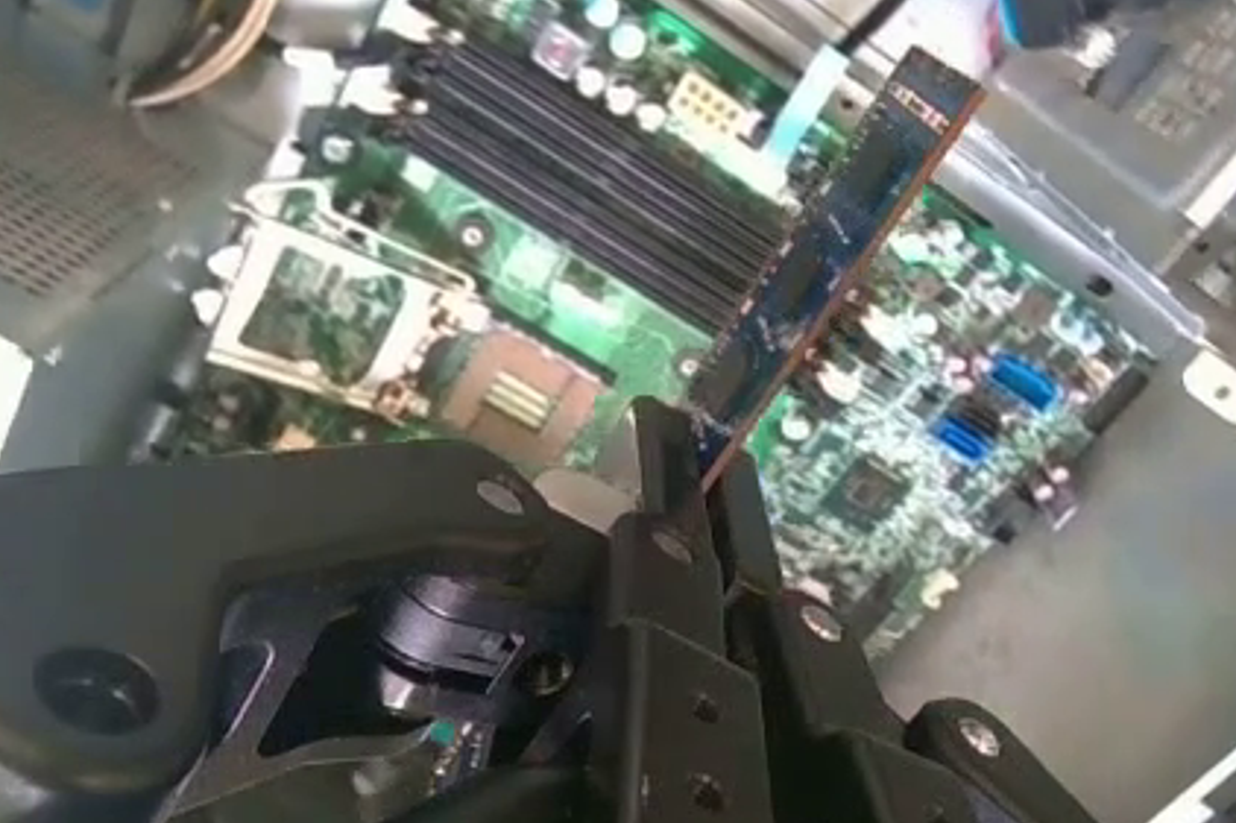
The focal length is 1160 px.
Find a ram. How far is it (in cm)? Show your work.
Pixel: (836, 250)
Edges: (698, 448), (948, 69)
Span in the image = √((948 − 698)² + (448 − 69)²) = 454 px
Actual span ≈ 5.4 cm
Distance from the camera = focal length × actual span ÷ span in the image = 1160 × 5.4 ÷ 454 = 13.8 cm
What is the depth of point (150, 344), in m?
0.304
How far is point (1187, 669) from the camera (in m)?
0.289
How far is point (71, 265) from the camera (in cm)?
22.8
